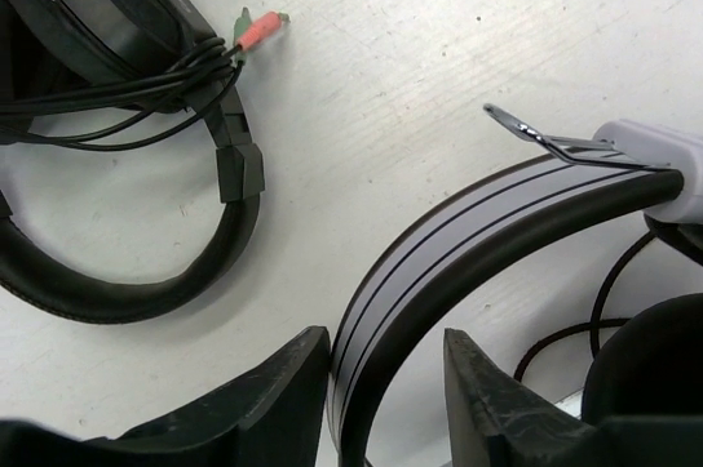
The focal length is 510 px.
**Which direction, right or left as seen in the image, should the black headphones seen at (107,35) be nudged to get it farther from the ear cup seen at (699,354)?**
left

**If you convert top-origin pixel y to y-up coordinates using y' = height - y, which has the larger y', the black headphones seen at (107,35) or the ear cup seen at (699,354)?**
the black headphones

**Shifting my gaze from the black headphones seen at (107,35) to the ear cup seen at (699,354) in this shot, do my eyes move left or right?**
right

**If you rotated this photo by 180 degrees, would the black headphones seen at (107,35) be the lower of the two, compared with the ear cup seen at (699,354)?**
yes

